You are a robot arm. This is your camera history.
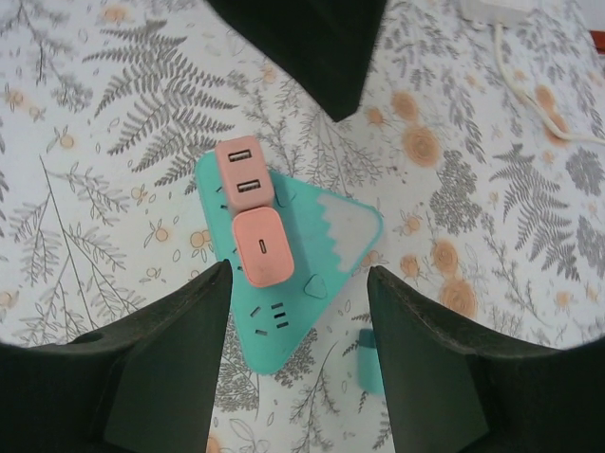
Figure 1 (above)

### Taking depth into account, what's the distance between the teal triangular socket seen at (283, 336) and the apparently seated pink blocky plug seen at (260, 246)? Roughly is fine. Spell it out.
seven centimetres

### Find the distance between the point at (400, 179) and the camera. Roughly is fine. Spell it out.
thirty-four centimetres

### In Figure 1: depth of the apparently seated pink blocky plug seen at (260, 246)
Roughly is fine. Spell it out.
twenty centimetres

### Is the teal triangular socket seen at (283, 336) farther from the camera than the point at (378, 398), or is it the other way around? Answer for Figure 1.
the point at (378, 398)

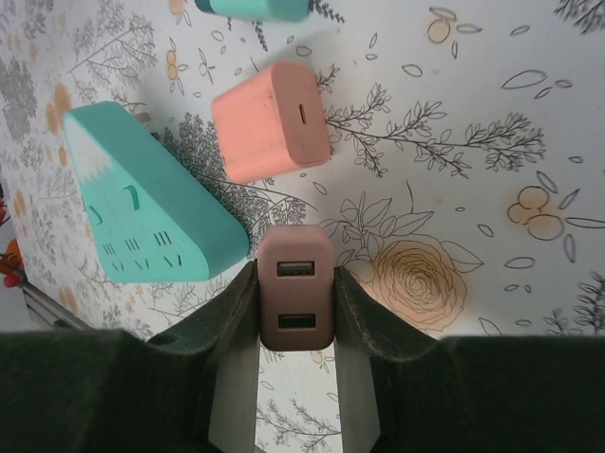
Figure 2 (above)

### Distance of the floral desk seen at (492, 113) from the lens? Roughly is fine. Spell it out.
twelve centimetres

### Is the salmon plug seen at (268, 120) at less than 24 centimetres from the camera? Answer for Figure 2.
yep

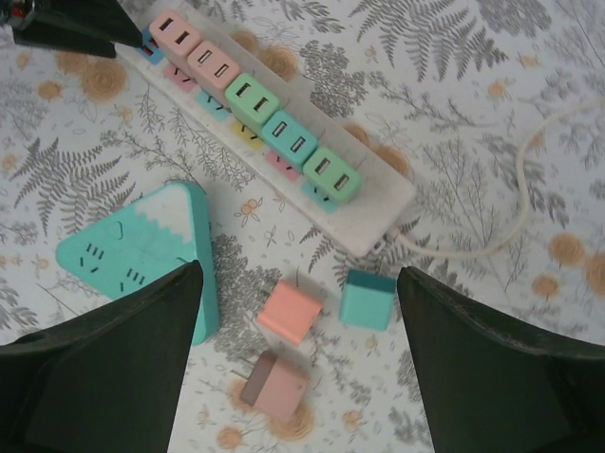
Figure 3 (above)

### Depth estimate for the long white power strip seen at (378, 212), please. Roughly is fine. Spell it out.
thirty-one centimetres

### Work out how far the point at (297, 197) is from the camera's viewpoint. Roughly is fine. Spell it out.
thirty-two centimetres

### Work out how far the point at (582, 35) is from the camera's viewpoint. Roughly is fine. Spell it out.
thirty-six centimetres

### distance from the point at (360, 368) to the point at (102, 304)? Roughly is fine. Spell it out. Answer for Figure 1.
nineteen centimetres

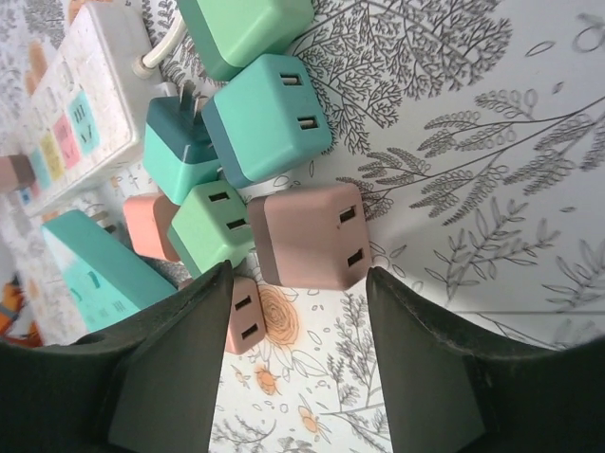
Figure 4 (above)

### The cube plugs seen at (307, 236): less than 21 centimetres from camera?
yep

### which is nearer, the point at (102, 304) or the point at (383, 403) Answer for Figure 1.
the point at (102, 304)

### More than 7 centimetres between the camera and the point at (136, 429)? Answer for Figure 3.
yep

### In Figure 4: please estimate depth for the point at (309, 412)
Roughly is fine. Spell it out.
twenty-two centimetres

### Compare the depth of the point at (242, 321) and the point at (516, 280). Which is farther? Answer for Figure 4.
the point at (242, 321)

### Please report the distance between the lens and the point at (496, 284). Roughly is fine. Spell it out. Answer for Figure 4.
thirteen centimetres

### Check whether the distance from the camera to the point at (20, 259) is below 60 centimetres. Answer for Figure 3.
yep

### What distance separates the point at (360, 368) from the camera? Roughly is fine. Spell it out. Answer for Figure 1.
twenty-eight centimetres

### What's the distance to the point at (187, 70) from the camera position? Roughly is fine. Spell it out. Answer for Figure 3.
thirty-one centimetres

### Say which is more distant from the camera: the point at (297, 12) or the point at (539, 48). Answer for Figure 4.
the point at (297, 12)

